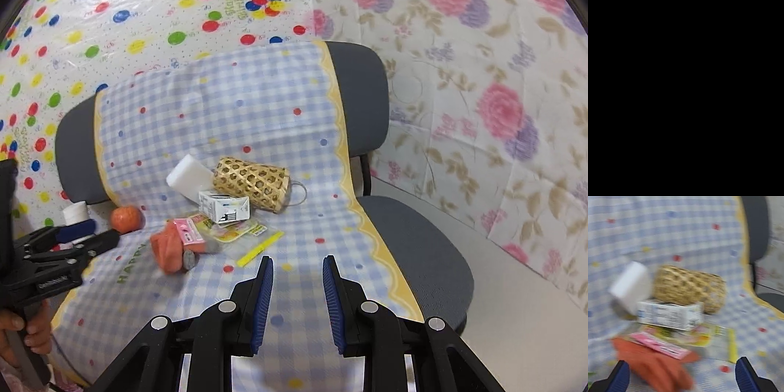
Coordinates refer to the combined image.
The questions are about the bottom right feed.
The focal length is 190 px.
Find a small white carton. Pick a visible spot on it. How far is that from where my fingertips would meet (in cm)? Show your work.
Where the fingertips would meet: at (681, 365), depth ~ 13.1 cm
Small white carton: at (670, 315), depth ~ 32.0 cm
Ahead = object depth - fingertip depth = 32.0 - 13.1 = 18.9 cm
Right of the fingertips ~ -1.9 cm
Down from the fingertips ~ -3.7 cm
Distance = sqrt(ahead**2 + right**2 + down**2) = sqrt(18.9**2 + (-1.9)**2 + (-3.7)**2) = 19.4 cm
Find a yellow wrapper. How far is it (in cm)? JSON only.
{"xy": [713, 338], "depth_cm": 32.9}
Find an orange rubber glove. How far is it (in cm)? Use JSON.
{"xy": [657, 373], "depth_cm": 22.9}
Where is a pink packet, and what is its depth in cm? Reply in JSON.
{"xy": [661, 347], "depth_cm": 28.2}
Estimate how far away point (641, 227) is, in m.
0.34
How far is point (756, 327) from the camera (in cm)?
38.0
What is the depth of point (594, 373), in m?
0.27
